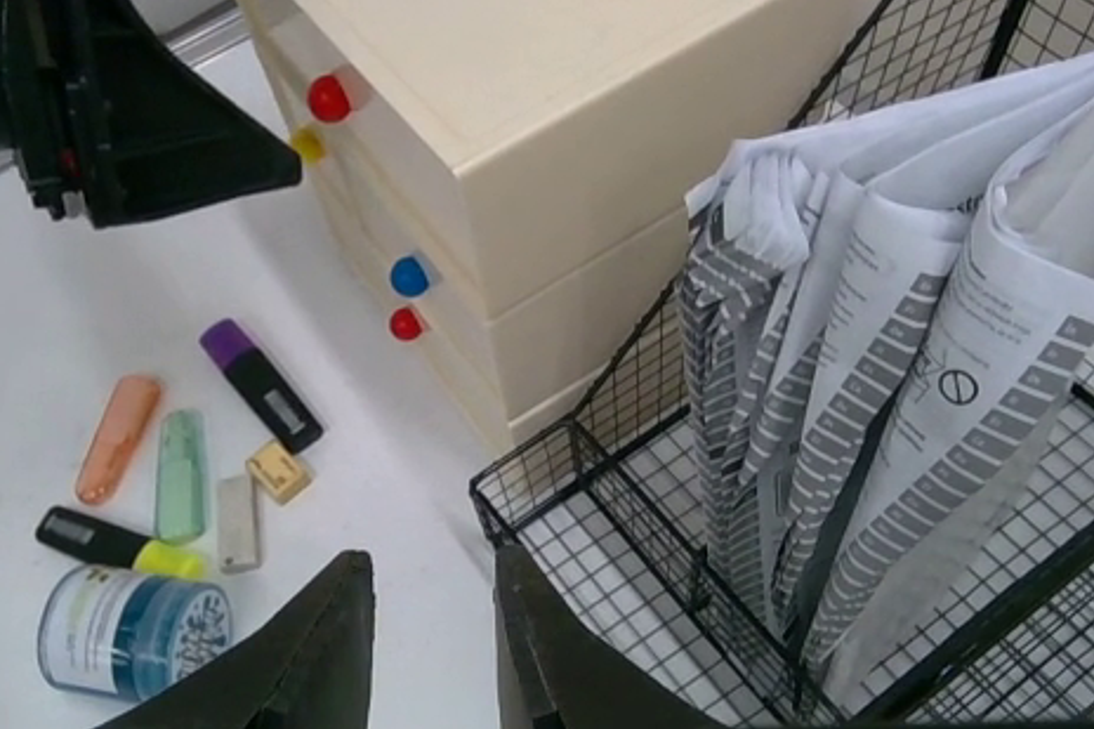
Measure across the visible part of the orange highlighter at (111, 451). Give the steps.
Actual size: about 8.5 cm
Edges: (88, 504), (146, 375)
Apparent size = sqrt((146 - 88)^2 + (504 - 375)^2) = 141 px
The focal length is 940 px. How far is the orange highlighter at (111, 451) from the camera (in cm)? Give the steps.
Depth = focal length * actual size / apparent size = 940 * 8.5 / 141 = 56.7 cm
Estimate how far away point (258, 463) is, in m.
0.527
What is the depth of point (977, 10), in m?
0.387
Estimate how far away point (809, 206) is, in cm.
27.0
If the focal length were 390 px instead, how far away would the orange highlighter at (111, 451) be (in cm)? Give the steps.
Depth = focal length * actual size / apparent size = 390 * 8.5 / 141 = 23.5 cm
